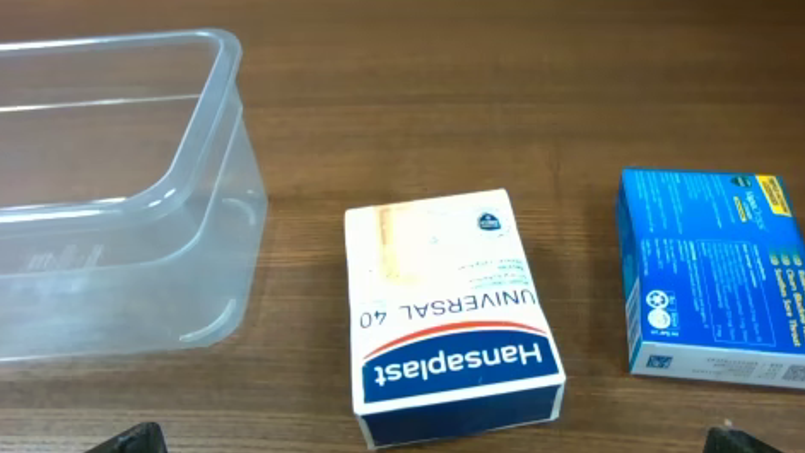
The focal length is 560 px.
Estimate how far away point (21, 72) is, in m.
0.271
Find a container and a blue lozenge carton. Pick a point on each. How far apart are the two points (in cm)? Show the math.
Container: pixel (47, 164), depth ≈ 36.6 cm
Blue lozenge carton: pixel (730, 311), depth ≈ 22.9 cm
Gap across the image ≈ 39.4 cm
Depth gap = 36.6 - 22.9 = 13.7 cm
Distance = √(gap across the image² + depth gap²) = √(39.4² + 13.7²) = 41.7 cm
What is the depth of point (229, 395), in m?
0.246
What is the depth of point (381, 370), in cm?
20.8
